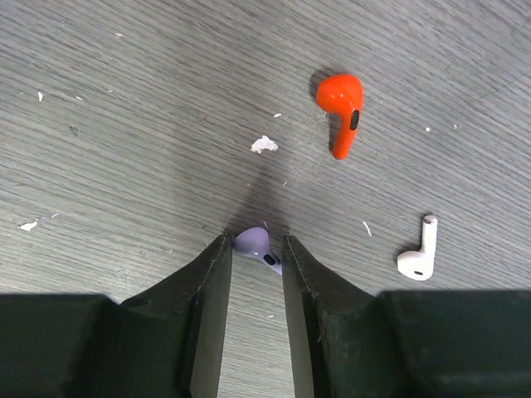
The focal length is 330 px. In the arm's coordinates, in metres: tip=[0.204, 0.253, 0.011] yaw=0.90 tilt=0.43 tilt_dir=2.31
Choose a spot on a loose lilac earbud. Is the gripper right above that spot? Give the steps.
Loose lilac earbud: at (250, 243)
Going straight down, the gripper lands at: (256, 241)
Gap right in the image ≈ -0.002 m
Gap up in the image ≈ 0.001 m
Image right, in the arm's axes = (cos(yaw), sin(yaw)) = (cos(0.90), sin(0.90)) = (0.622, 0.783)
Image up, in the arm's axes = (-sin(yaw), cos(yaw)) = (-0.783, 0.622)
Move = gap right × image right + gap up × image up = -0.002 × (0.622, 0.783) + 0.001 × (-0.783, 0.622) = (-0.002, -0.001) m
New position = tip + move = (0.204, 0.253) + (-0.002, -0.001) = (0.202, 0.252) m
Distance to move = √((-0.002)² + (-0.001)²) = 0.002 m
Lined up (within 0.02 m)? 0.002 < 0.02, so yes
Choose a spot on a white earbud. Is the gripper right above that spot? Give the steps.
White earbud: at (417, 258)
Going straight down, the gripper lands at: (256, 241)
Gap right in the image ≈ 0.076 m
Gap up in the image ≈ -0.010 m
Image right, in the arm's axes = (cos(yaw), sin(yaw)) = (cos(0.90), sin(0.90)) = (0.622, 0.783)
Image up, in the arm's axes = (-sin(yaw), cos(yaw)) = (-0.783, 0.622)
Move = gap right × image right + gap up × image up = 0.076 × (0.622, 0.783) + (-0.010) × (-0.783, 0.622) = (0.055, 0.053) m
New position = tip + move = (0.204, 0.253) + (0.055, 0.053) = (0.259, 0.306) m
Distance to move = √(0.055² + 0.053²) = 0.076 m
Lined up (within 0.02 m)? 0.076 ≥ 0.02, so no
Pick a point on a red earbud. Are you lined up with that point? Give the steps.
Red earbud: at (341, 108)
Going straight down, the gripper lands at: (256, 241)
Gap right in the image ≈ 0.030 m
Gap up in the image ≈ 0.062 m
Image right, in the arm's axes = (cos(yaw), sin(yaw)) = (cos(0.90), sin(0.90)) = (0.622, 0.783)
Image up, in the arm's axes = (-sin(yaw), cos(yaw)) = (-0.783, 0.622)
Move = gap right × image right + gap up × image up = 0.030 × (0.622, 0.783) + 0.062 × (-0.783, 0.622) = (-0.030, 0.062) m
New position = tip + move = (0.204, 0.253) + (-0.030, 0.062) = (0.174, 0.315) m
Distance to move = √((-0.030)² + 0.062²) = 0.069 m
Lined up (within 0.02 m)? 0.069 ≥ 0.02, so no
